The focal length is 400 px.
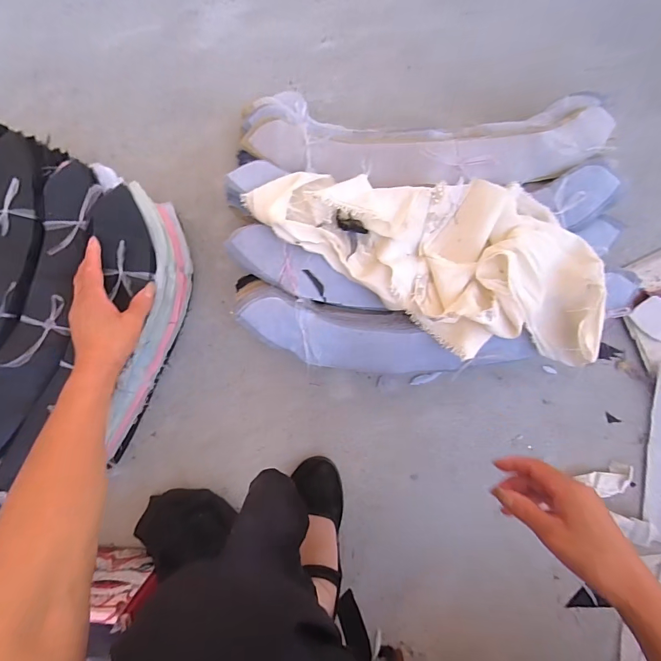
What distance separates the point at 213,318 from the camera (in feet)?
1.941

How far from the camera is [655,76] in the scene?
0.614m

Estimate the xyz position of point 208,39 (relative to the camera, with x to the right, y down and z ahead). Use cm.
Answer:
(-18.6, -44.2, 60.7)

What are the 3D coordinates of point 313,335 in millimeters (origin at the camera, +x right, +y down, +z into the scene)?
(-19, 6, 462)

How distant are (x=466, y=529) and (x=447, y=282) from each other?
38.3 centimetres

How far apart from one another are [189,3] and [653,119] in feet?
2.440

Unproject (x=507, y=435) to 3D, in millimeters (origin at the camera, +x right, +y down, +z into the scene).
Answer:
(268, 159, 605)

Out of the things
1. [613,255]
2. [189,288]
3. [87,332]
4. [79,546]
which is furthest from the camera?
[613,255]

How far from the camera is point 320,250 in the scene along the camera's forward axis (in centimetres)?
45.8

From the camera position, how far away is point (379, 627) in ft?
1.895

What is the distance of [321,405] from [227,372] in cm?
14.7

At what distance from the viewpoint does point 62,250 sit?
458mm

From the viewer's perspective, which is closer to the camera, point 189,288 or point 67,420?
point 67,420

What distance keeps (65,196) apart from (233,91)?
299mm

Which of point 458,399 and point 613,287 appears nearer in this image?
point 613,287

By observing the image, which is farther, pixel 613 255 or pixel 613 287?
pixel 613 255

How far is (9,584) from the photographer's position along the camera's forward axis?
0.235 meters

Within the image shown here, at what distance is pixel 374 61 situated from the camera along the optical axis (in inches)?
24.25

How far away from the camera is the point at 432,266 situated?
17.77 inches

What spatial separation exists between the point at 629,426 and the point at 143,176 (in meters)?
0.815

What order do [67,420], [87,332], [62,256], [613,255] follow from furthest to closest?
[613,255], [62,256], [87,332], [67,420]

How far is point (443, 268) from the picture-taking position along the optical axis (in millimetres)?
445

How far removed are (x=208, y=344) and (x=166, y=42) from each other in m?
0.459
